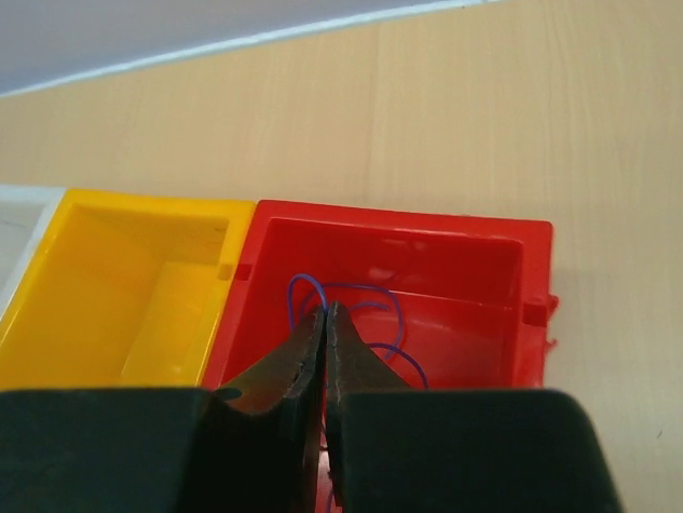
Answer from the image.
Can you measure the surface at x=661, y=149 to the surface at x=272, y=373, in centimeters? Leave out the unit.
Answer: 23.7
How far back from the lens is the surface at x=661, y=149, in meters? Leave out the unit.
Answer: 0.218
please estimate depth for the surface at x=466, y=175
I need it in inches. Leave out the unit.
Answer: 9.7
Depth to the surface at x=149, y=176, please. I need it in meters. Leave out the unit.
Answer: 0.327
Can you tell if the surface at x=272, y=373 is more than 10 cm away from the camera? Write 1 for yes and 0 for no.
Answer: 0
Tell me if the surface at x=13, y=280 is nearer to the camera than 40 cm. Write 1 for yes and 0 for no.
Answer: 1
